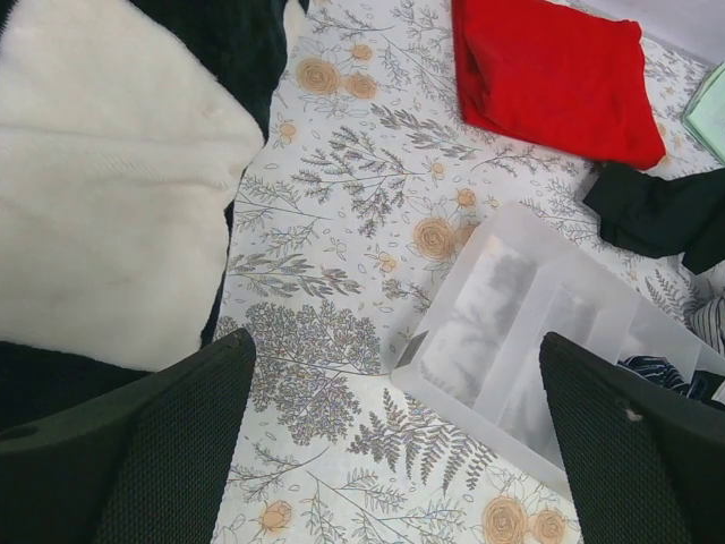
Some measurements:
Quick one: depth of point (265, 441), in inches?
Maybe 13.5 in.
Tell me how far into the scene point (671, 122) sits, measured from the camera. In inches, please.
21.9 in, roughly.
Tell me the distance from the viewpoint to point (108, 108). In inches, please.
Close to 7.5 in.
Out of point (408, 512) and point (88, 43), which one is the farther away?
Point (408, 512), I'd say.
What distance is point (423, 334) from the camera at, in inches?
14.3 in, roughly.
Find the distance between point (88, 43) and point (408, 512). In inches, please.
Looks like 13.2 in.
